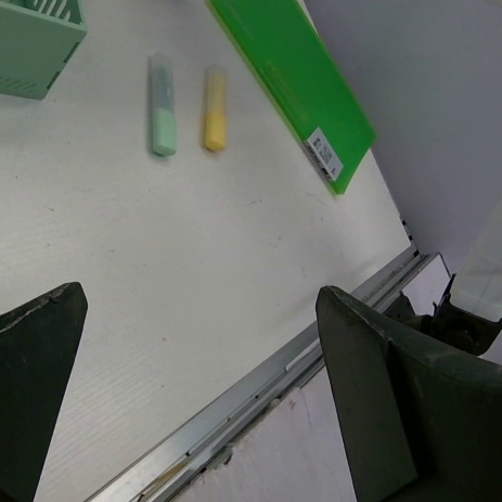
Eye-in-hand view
How far across, left or right, is the yellow highlighter located at [216, 76] from the jaws? Answer: 0.2in right
How far across, left or right, is the green highlighter located at [163, 119] from the jaws? Answer: 1.8in left
The yellow highlighter located at [216, 76] — depth? Answer: 19.4in
